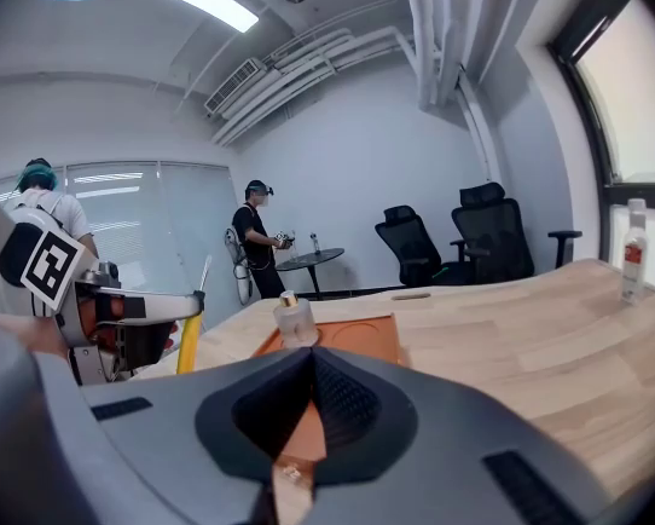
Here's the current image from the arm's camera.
camera range to the surface at (248, 97) (centimeters) = 158
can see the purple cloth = false
deeper of the surface at (462, 258) and the surface at (334, 223) = surface at (334, 223)
depth gap the surface at (419, 144) vs the container at (358, 334) (centimeters) = 129
